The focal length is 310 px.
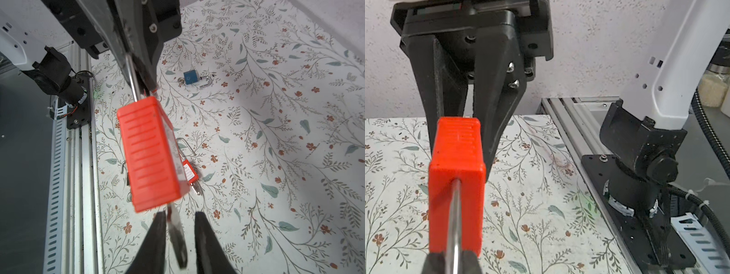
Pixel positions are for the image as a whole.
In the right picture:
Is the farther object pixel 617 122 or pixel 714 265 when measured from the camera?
pixel 714 265

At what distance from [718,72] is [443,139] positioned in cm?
80.0

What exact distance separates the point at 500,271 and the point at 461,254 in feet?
1.12

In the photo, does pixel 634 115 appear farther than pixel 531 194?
No

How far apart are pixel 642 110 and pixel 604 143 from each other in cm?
7.4

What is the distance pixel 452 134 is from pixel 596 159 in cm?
48.8

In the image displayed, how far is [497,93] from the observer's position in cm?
16.8

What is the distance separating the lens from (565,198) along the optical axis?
52.5cm

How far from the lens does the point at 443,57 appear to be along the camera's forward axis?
0.18 m

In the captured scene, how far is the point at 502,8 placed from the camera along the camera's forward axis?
17.4 cm

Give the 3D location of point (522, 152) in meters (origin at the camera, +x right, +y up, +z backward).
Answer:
(-0.050, -0.027, -0.597)

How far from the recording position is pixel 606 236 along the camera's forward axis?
1.589 ft

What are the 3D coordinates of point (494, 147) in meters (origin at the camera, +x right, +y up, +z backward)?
(-0.032, -0.006, -0.186)

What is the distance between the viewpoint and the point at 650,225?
49.4cm

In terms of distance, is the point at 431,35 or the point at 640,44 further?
the point at 640,44

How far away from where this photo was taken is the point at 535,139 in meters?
0.63

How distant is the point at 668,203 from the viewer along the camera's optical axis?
1.692 feet
